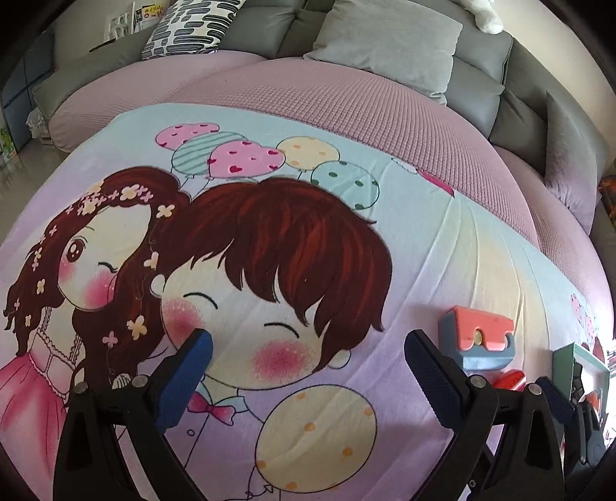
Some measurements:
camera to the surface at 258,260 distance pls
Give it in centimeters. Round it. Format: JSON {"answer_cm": 13}
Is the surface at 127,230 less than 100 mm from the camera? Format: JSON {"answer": false}
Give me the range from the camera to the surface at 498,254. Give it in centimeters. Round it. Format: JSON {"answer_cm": 18}
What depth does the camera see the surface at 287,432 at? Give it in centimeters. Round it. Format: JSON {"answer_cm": 10}
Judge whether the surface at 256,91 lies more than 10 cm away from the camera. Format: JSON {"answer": true}
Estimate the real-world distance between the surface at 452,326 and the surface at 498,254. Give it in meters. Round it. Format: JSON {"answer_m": 0.13}
